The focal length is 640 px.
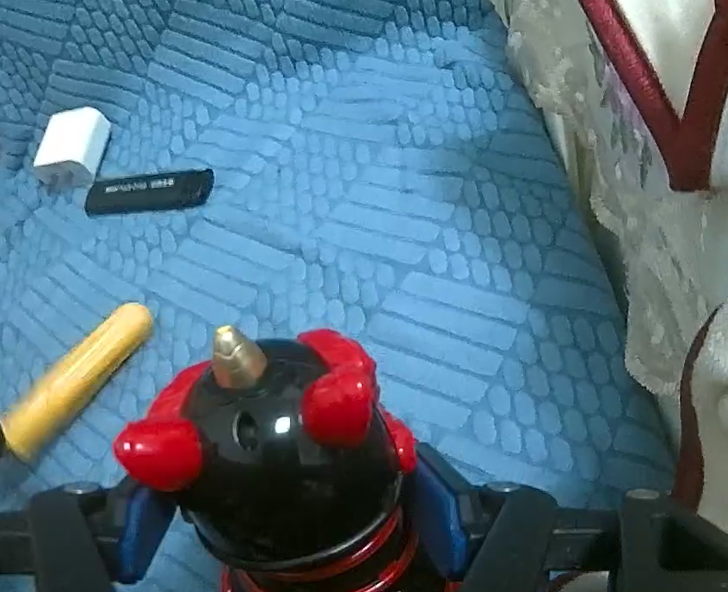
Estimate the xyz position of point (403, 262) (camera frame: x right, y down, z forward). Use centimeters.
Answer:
(1.8, -1.6, 29.3)

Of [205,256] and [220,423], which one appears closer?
[220,423]

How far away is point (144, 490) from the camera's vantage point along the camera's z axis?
10.4 cm

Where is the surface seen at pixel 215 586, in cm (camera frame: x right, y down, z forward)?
(-5.6, 11.5, 22.9)

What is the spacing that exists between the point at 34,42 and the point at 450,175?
10.51 inches

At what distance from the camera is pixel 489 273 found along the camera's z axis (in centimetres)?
27.8

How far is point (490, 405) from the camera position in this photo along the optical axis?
24.8cm

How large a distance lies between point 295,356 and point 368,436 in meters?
0.023

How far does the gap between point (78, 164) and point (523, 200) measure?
0.265 m

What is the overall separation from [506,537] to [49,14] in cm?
38.2

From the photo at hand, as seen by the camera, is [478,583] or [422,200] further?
[422,200]

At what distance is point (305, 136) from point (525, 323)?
16.7 centimetres

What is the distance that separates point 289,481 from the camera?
0.360ft

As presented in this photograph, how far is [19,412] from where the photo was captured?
264mm

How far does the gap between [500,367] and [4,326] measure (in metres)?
0.273

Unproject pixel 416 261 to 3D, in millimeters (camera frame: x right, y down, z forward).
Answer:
(24, -16, 292)

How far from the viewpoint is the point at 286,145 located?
0.350m

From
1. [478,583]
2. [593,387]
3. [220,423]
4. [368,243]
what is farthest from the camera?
[368,243]

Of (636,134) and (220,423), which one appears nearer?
(220,423)

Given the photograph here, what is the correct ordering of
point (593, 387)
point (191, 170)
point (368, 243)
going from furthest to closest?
point (191, 170), point (368, 243), point (593, 387)

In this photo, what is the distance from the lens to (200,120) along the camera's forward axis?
375mm

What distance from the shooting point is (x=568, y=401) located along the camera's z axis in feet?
0.787

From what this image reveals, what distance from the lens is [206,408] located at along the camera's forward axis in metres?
0.117
